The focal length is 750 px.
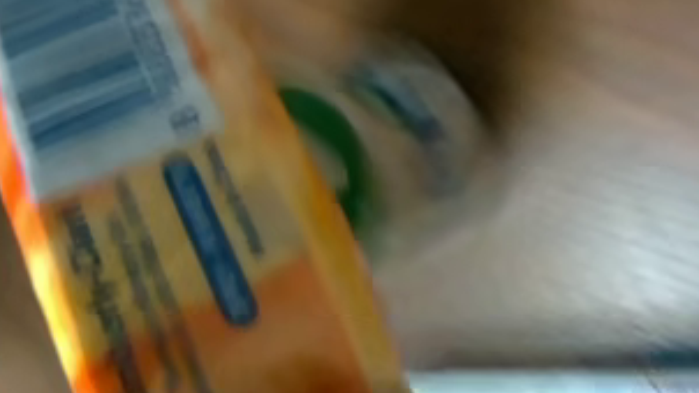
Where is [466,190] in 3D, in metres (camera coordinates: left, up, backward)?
(-0.034, 0.002, -0.239)

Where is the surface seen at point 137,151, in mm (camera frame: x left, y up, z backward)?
(18, 4, -63)

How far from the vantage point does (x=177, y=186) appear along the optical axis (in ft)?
0.21

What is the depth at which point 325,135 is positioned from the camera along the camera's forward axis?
19.2 centimetres

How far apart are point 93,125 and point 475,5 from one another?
0.603 ft

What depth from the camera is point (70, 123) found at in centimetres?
6.3

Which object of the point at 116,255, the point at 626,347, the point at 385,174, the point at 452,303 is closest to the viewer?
the point at 116,255

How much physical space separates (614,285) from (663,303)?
13mm

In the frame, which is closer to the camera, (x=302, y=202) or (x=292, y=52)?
(x=302, y=202)

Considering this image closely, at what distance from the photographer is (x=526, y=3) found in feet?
0.72

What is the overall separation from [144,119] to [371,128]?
14.5 cm

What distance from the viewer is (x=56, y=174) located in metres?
0.06

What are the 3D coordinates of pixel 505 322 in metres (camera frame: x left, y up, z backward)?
(-0.049, -0.040, -0.259)

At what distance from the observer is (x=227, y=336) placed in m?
0.06

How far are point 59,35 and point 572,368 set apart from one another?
216mm

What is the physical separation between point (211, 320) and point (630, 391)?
0.651ft

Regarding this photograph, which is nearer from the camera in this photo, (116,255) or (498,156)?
(116,255)

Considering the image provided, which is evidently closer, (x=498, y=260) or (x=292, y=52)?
(x=498, y=260)

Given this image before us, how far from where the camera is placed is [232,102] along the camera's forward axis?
0.07 metres

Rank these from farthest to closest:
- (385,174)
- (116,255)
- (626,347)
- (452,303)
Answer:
(452,303) → (626,347) → (385,174) → (116,255)

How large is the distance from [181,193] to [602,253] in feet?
0.62

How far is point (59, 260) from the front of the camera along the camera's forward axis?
0.197 ft

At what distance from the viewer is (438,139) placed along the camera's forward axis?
0.23 meters
